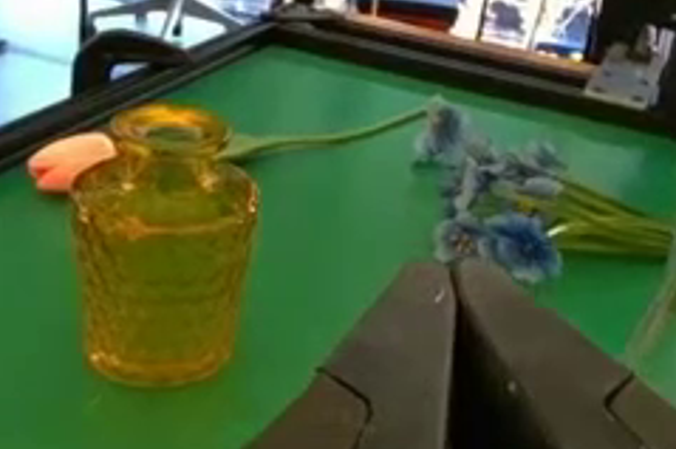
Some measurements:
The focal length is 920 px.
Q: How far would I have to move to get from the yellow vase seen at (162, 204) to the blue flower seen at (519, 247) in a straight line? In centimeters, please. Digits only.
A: 19.4
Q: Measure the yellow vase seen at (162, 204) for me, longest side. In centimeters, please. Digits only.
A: 11.0
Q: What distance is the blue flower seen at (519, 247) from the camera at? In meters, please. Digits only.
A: 0.460
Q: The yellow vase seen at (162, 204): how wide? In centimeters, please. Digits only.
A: 6.7
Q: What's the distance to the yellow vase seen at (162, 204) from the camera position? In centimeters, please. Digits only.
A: 34.4
